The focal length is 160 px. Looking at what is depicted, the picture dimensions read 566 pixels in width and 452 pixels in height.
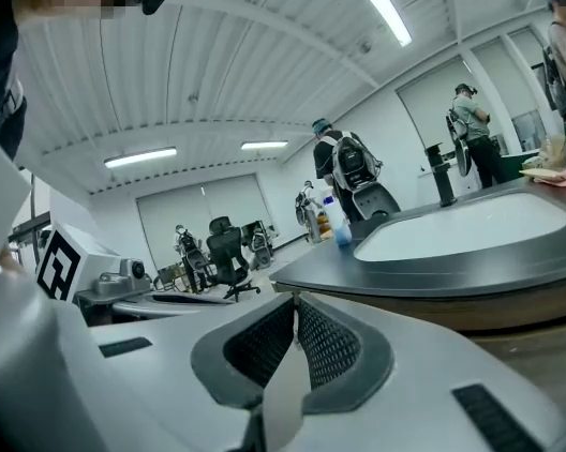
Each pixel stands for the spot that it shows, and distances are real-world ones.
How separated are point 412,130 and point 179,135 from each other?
13.966ft

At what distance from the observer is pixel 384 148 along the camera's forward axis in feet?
9.30

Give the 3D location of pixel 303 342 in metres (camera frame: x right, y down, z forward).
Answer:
(0.013, 0.078, 0.097)

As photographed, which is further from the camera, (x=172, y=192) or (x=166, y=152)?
(x=172, y=192)

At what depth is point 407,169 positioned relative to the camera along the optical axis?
2621mm

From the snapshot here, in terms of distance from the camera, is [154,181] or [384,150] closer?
[384,150]

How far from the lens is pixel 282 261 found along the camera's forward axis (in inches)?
130.12

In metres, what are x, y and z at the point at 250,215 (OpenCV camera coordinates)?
(-0.945, -0.288, 4.649)

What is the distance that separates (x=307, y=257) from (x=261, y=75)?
2.60m

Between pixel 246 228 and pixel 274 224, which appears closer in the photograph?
pixel 246 228

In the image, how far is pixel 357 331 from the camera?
0.06 metres

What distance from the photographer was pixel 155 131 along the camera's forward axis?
76.33 inches

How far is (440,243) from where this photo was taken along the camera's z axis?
0.21 metres

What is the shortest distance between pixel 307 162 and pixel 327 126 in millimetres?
3192

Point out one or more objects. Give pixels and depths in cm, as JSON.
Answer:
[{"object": "bottle", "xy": [338, 221], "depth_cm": 43.3}]

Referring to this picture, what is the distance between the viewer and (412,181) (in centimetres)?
263.0

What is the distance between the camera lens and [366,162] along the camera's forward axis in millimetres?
1200

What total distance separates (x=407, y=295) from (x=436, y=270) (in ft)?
0.18
